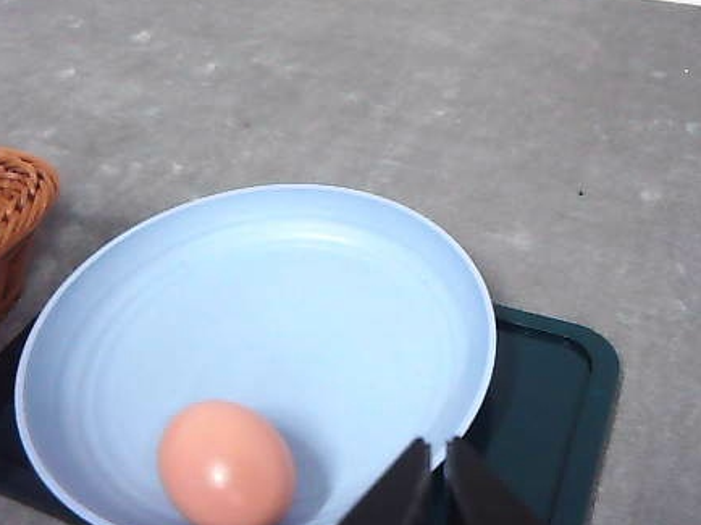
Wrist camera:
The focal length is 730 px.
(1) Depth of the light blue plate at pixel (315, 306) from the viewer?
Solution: 35.7 cm
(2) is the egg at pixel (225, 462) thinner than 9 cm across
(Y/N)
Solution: Y
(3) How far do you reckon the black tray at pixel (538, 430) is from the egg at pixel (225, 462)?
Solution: 13.0 cm
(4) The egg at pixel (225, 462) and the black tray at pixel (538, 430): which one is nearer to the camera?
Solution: the egg
